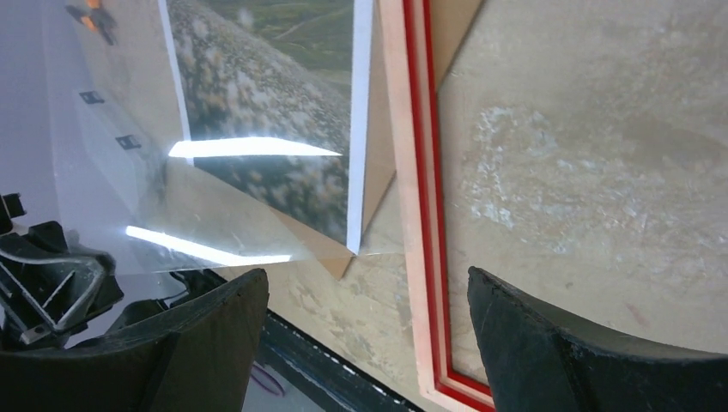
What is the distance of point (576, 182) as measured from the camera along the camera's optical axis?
20.0 cm

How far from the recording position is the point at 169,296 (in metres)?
0.630

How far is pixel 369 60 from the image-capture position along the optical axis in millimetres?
253

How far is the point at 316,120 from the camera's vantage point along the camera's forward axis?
30.7cm

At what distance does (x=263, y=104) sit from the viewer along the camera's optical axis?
1.127ft

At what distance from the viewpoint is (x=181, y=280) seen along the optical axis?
65.3cm

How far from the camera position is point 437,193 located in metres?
0.253

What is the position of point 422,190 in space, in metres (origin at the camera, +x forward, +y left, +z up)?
(0.244, -0.034, 0.014)

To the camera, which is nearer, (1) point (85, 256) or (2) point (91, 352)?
(2) point (91, 352)

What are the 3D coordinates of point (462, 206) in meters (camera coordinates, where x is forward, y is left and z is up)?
(0.251, -0.062, 0.003)

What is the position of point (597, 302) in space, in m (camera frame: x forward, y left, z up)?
(0.215, -0.132, -0.053)

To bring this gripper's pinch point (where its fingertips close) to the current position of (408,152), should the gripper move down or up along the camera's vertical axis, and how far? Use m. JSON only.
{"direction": "up", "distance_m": 0.063}

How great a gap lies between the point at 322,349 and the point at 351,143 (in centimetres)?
28.3

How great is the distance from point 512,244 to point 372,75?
0.147 metres

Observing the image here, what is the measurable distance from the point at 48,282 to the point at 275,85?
0.260 metres

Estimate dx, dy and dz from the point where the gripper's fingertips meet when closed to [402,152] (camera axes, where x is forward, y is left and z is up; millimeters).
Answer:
(90, -22, 64)

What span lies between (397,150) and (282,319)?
1.135ft

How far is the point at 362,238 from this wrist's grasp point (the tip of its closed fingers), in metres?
0.179

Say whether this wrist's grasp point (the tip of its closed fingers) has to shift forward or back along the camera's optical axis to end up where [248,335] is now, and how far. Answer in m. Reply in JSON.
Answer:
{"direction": "back", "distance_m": 0.026}

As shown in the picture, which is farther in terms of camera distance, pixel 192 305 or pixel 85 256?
pixel 85 256

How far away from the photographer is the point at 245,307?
0.118 m

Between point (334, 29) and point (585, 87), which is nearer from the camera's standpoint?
point (585, 87)

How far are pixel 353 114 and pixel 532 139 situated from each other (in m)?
0.130

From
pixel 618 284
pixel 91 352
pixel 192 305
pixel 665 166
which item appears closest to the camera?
pixel 91 352

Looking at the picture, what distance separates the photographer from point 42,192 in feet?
2.097

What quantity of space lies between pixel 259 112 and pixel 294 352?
327 mm

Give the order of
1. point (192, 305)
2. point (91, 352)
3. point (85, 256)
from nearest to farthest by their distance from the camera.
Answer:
point (91, 352) → point (192, 305) → point (85, 256)
